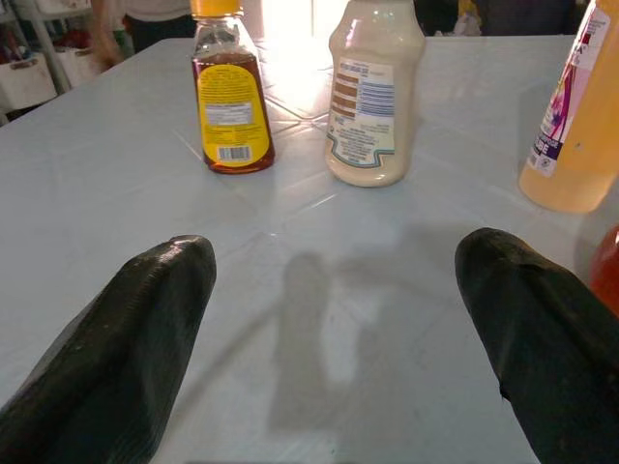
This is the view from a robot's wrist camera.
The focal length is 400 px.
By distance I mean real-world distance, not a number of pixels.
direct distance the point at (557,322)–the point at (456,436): 4.2 inches
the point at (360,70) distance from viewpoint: 9.3 inches
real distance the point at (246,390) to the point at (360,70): 7.4 inches
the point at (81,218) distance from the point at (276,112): 8.6 inches
